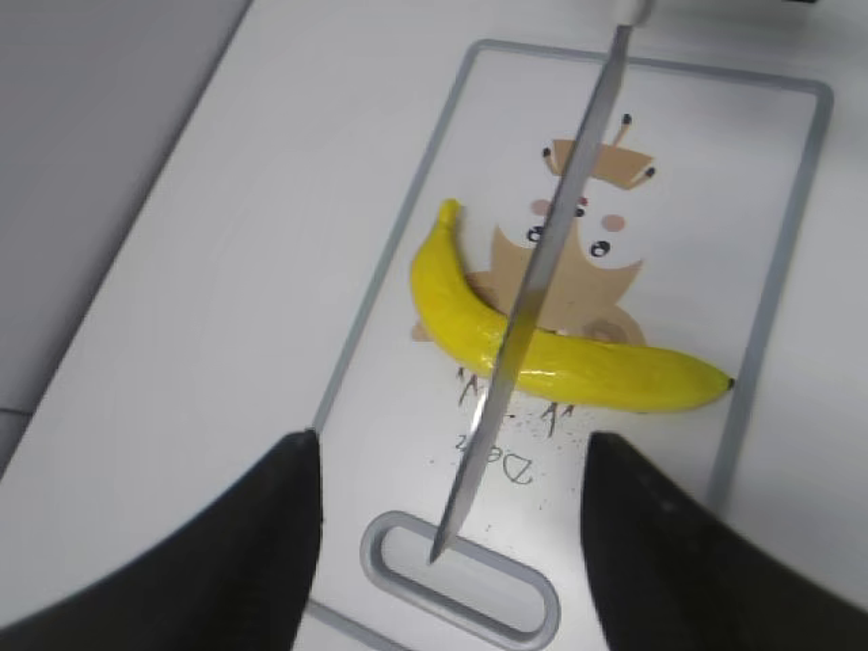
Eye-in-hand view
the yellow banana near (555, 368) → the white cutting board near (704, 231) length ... 4.8 inches
